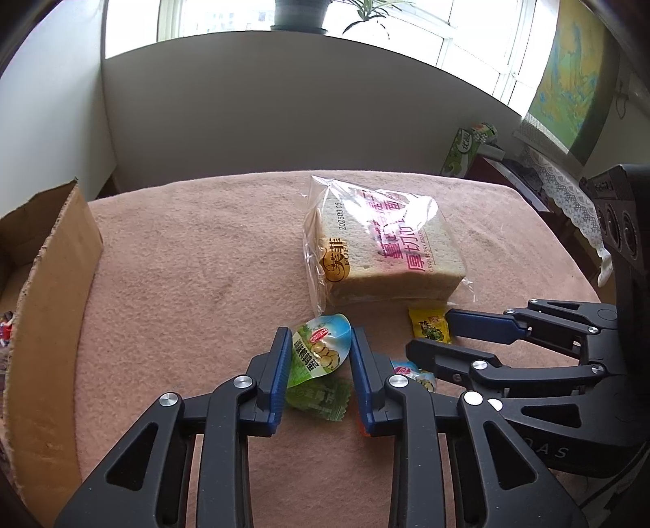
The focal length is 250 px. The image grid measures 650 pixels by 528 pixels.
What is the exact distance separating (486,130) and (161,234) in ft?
3.224

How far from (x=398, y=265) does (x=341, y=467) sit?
0.378ft

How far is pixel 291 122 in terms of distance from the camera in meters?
0.585

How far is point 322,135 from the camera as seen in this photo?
0.642 m

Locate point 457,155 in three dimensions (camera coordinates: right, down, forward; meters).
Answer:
(0.514, -0.429, 0.766)

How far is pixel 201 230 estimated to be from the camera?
181 millimetres

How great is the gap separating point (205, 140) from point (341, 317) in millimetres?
641

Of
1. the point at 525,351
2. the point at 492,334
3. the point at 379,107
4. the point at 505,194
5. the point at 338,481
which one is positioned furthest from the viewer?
the point at 379,107

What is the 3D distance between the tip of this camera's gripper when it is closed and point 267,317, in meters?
0.035

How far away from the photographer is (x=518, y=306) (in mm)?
181

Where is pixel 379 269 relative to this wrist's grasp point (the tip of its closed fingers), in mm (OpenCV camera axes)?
(33, -35, 6)

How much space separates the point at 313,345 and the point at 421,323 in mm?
81

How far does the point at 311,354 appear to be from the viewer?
0.109m

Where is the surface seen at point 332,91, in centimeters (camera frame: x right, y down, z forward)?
(3.3, -47.6, 54.4)

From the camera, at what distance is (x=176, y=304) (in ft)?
0.452

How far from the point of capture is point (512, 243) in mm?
247

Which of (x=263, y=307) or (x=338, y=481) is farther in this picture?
(x=263, y=307)

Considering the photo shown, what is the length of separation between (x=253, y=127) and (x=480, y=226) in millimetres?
580

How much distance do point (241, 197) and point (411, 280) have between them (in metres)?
0.161

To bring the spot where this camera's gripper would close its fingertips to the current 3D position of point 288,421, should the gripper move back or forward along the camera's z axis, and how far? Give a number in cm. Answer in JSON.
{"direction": "back", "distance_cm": 2.4}

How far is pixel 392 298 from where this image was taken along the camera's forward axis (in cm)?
15.0

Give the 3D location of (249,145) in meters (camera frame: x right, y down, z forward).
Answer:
(-0.192, -0.338, 0.603)

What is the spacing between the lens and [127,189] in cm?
54.9

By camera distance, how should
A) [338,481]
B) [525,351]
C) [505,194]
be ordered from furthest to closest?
1. [505,194]
2. [525,351]
3. [338,481]

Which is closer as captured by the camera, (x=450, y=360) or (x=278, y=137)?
(x=450, y=360)

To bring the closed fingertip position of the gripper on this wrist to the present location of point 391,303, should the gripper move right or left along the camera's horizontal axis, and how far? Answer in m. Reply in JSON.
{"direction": "right", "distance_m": 0.048}

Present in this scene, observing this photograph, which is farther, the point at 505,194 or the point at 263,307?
the point at 505,194
